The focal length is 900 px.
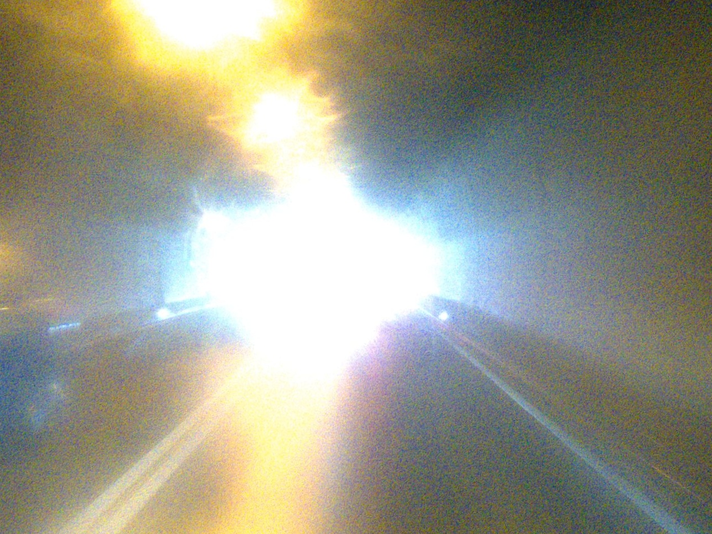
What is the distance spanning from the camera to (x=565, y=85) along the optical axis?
47.2 feet

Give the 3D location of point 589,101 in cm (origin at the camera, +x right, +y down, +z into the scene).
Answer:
(349, -235, 1330)

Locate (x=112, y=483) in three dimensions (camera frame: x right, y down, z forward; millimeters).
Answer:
(-1685, 1428, 6272)

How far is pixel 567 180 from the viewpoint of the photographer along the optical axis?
51.2ft

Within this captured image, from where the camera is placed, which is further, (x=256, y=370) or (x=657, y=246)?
(x=256, y=370)

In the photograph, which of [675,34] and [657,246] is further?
[657,246]

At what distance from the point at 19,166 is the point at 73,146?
2881mm

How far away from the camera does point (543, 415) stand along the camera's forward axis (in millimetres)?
9128

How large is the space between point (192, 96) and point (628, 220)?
11.1 metres

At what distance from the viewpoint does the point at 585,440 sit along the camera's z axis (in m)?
7.98

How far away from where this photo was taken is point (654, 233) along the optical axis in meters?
11.1

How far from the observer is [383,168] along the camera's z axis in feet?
119

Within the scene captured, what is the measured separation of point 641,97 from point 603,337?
3498mm

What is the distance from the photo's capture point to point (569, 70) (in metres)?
13.8

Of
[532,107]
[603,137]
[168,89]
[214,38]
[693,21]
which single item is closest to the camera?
[693,21]

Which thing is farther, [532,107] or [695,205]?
[532,107]

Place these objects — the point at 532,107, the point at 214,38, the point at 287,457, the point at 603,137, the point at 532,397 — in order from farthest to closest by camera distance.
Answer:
the point at 532,107 > the point at 214,38 > the point at 603,137 > the point at 532,397 > the point at 287,457

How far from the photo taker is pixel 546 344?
620 inches

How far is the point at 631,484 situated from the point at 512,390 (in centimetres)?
491

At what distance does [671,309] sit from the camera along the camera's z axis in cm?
1031

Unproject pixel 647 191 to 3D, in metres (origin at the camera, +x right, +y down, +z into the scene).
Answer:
(3.72, -0.91, 11.34)

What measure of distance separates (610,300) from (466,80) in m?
6.80

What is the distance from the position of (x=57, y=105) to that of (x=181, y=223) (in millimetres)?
15240
